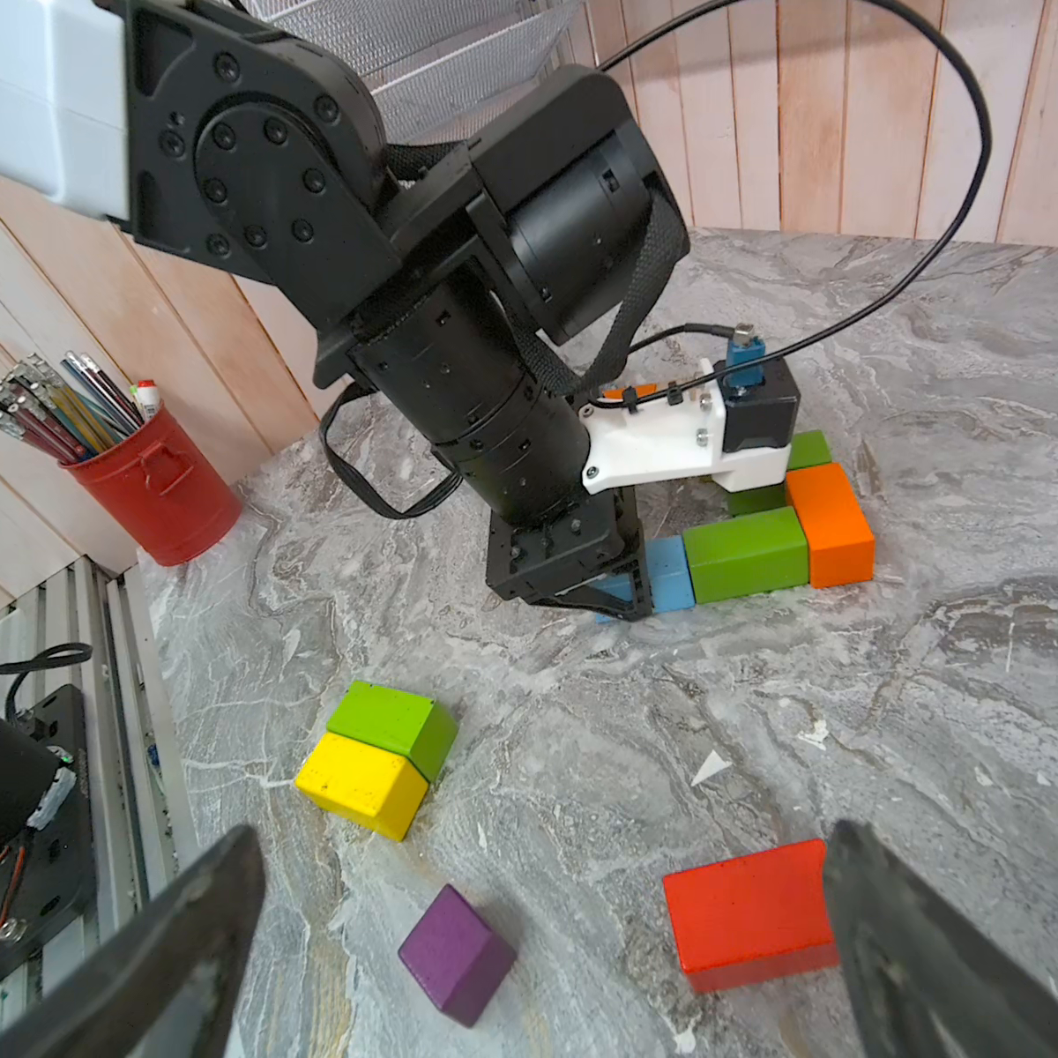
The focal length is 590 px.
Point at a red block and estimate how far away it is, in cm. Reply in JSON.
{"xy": [749, 916], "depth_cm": 20.1}
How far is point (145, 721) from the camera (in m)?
0.435
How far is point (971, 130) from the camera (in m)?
0.480
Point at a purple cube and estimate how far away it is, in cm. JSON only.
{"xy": [455, 953], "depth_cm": 22.1}
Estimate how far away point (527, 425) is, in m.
0.239
